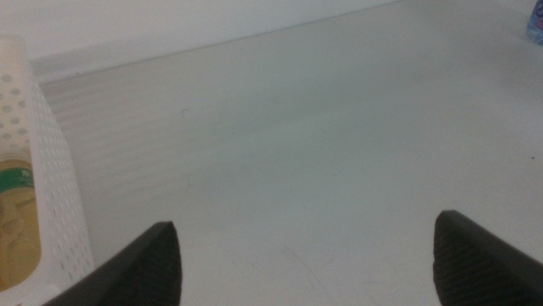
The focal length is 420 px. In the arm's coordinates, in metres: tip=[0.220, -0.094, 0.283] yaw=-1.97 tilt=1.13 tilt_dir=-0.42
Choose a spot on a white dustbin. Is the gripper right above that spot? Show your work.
White dustbin: at (42, 185)
Spot straight below the gripper: below the picture
Gap right in the picture ≈ -0.178 m
Gap up in the picture ≈ 0.124 m
Picture right, in the arm's axes = (cos(yaw), sin(yaw)) = (cos(-1.97), sin(-1.97)) = (-0.389, -0.921)
Picture up, in the arm's axes = (-sin(yaw), cos(yaw)) = (0.921, -0.389)
Move = gap right × picture right + gap up × picture up = -0.178 × (-0.389, -0.921) + 0.124 × (0.921, -0.389) = (0.183, 0.116) m
Target = tip + move = (0.220, -0.094) + (0.183, 0.116) = (0.403, 0.022) m
Length of the move = √(0.183² + 0.116²) = 0.217 m
Lined up (within 0.02 m)? 0.217 ≥ 0.02, so no
